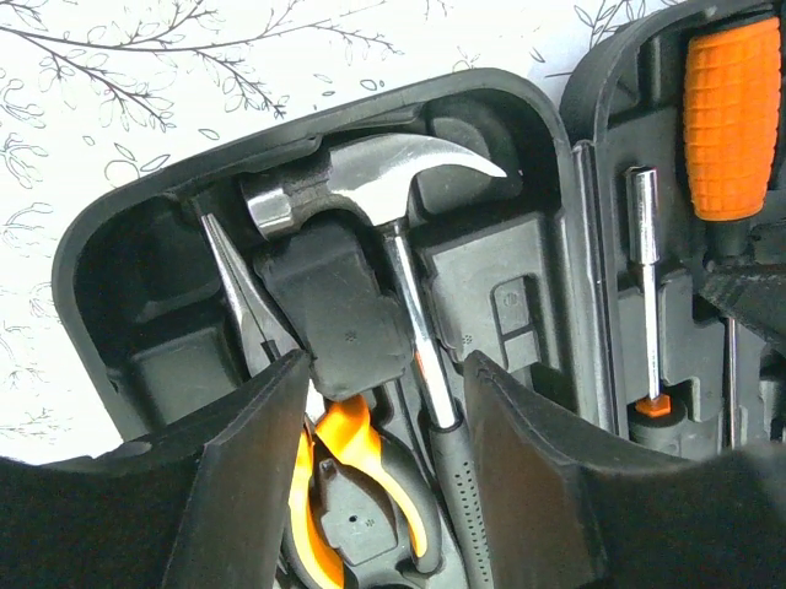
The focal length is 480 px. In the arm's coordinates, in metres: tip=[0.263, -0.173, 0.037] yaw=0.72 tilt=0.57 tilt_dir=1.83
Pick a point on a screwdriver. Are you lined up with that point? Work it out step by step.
Screwdriver: at (732, 68)
Spot straight below the gripper: (381, 357)
Error right in the image: about 0.113 m
Error up in the image: about 0.087 m
Image right, in the arm's axes = (cos(yaw), sin(yaw)) = (cos(0.72), sin(0.72)) = (0.752, 0.659)
Image up, in the arm's axes = (-sin(yaw), cos(yaw)) = (-0.659, 0.752)
Move = error right * image right + error up * image up = 0.113 * (0.752, 0.659) + 0.087 * (-0.659, 0.752) = (0.028, 0.140) m
Target = tip + move = (0.263, -0.173) + (0.028, 0.140) = (0.291, -0.033) m
Distance to move = sqrt(0.028^2 + 0.140^2) = 0.143 m
Lined up (within 0.02 m)? 0.143 >= 0.02, so no
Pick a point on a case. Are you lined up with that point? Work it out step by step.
Case: at (531, 287)
Spot straight below the gripper: (381, 357)
Error right in the image: about 0.051 m
Error up in the image: about 0.019 m
Image right, in the arm's axes = (cos(yaw), sin(yaw)) = (cos(0.72), sin(0.72)) = (0.752, 0.659)
Image up, in the arm's axes = (-sin(yaw), cos(yaw)) = (-0.659, 0.752)
Move = error right * image right + error up * image up = 0.051 * (0.752, 0.659) + 0.019 * (-0.659, 0.752) = (0.026, 0.048) m
Target = tip + move = (0.263, -0.173) + (0.026, 0.048) = (0.289, -0.125) m
Distance to move = sqrt(0.026^2 + 0.048^2) = 0.055 m
Lined up (within 0.02 m)? 0.055 >= 0.02, so no
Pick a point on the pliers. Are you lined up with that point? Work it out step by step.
Pliers: at (342, 428)
Spot straight below the gripper: (381, 357)
Error right in the image: about -0.013 m
Error up in the image: about -0.026 m
Image right, in the arm's axes = (cos(yaw), sin(yaw)) = (cos(0.72), sin(0.72)) = (0.752, 0.659)
Image up, in the arm's axes = (-sin(yaw), cos(yaw)) = (-0.659, 0.752)
Move = error right * image right + error up * image up = -0.013 * (0.752, 0.659) + (-0.026) * (-0.659, 0.752) = (0.007, -0.028) m
Target = tip + move = (0.263, -0.173) + (0.007, -0.028) = (0.270, -0.201) m
Distance to move = sqrt(0.007^2 + (-0.028)^2) = 0.029 m
Lined up (within 0.02 m)? 0.029 >= 0.02, so no
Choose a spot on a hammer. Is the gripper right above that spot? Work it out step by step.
Hammer: at (364, 178)
Spot straight below the gripper: (381, 357)
Error right in the image: about -0.004 m
Error up in the image: about 0.056 m
Image right, in the arm's axes = (cos(yaw), sin(yaw)) = (cos(0.72), sin(0.72)) = (0.752, 0.659)
Image up, in the arm's axes = (-sin(yaw), cos(yaw)) = (-0.659, 0.752)
Move = error right * image right + error up * image up = -0.004 * (0.752, 0.659) + 0.056 * (-0.659, 0.752) = (-0.040, 0.039) m
Target = tip + move = (0.263, -0.173) + (-0.040, 0.039) = (0.223, -0.134) m
Distance to move = sqrt((-0.040)^2 + 0.039^2) = 0.056 m
Lined up (within 0.02 m)? 0.056 >= 0.02, so no
